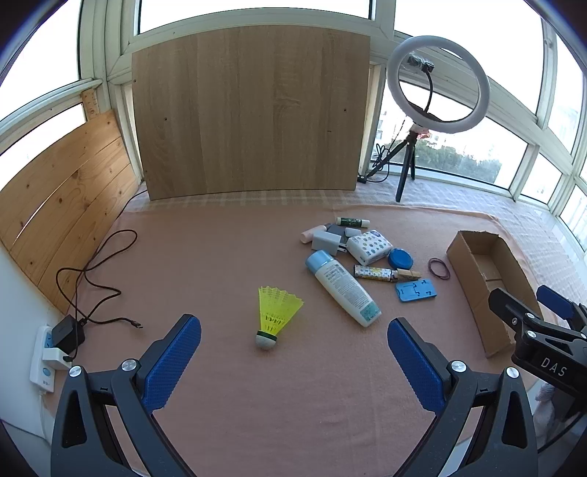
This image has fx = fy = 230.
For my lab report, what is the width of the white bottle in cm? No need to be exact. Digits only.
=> 4
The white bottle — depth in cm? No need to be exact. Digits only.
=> 33
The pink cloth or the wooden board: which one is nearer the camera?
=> pink cloth
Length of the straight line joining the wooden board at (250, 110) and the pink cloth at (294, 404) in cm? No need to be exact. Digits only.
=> 53
